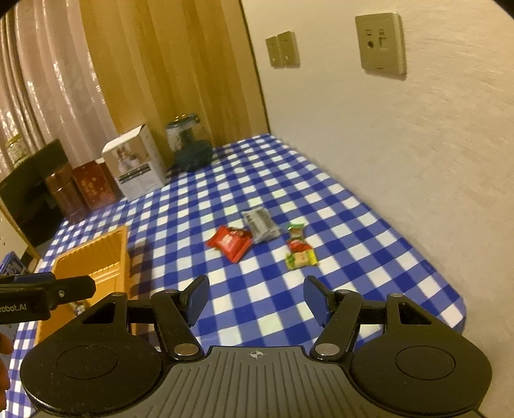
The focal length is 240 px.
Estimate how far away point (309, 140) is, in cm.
56.4
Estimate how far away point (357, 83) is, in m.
0.310
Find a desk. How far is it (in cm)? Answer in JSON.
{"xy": [369, 225], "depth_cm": 38.0}
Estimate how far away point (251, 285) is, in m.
0.345
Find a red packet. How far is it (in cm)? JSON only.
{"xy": [230, 243], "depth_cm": 39.6}
